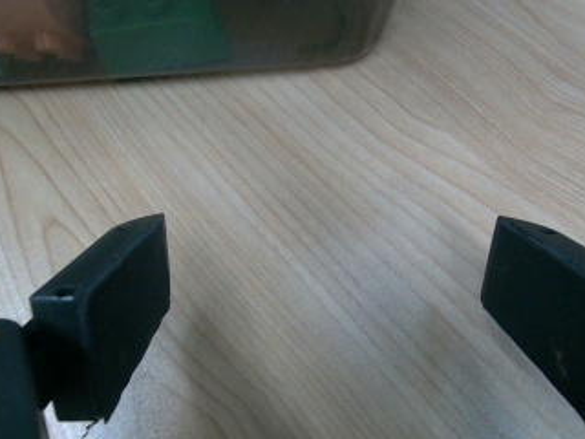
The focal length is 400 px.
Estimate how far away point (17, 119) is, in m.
0.14
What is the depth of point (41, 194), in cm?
13.0
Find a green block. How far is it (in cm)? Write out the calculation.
Position in the image: (154, 35)
Edges: (92, 38), (225, 38)
Apparent size = 225 − 92 = 133 px
Actual size ≈ 4.6 cm
Distance from the camera = focal length × actual size / apparent size = 400 × 4.6 / 133 = 13.8 cm
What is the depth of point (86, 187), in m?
0.13
